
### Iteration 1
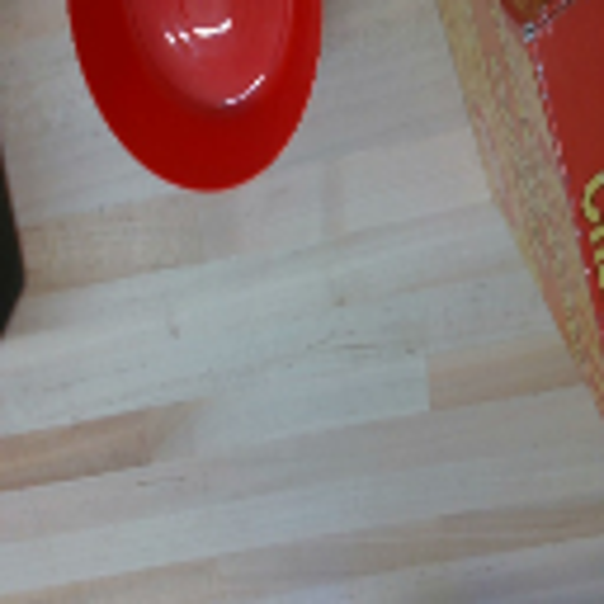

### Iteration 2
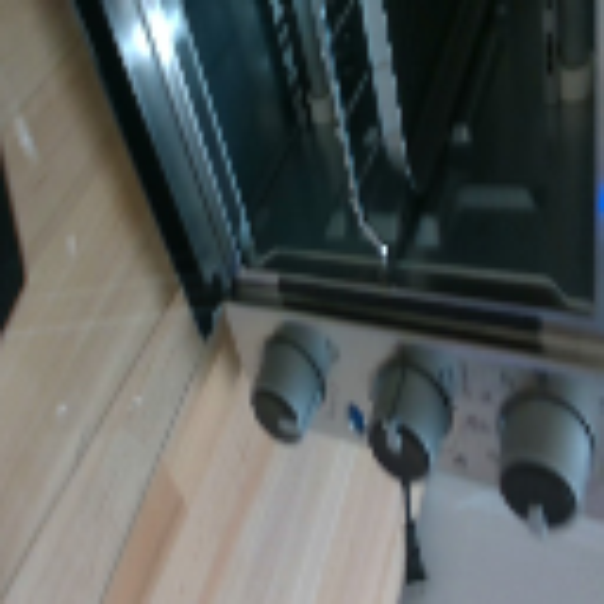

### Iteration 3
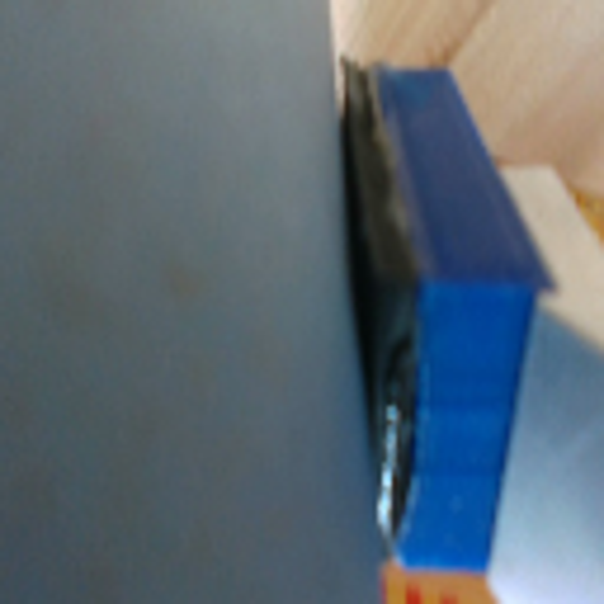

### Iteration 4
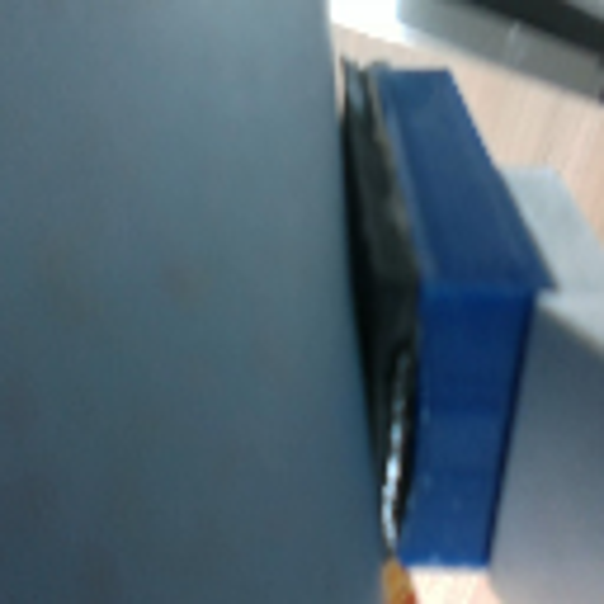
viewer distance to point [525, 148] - 317 mm.
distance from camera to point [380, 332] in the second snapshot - 250 mm.
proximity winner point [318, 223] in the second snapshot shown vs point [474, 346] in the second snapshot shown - Point [474, 346] in the second snapshot shown.
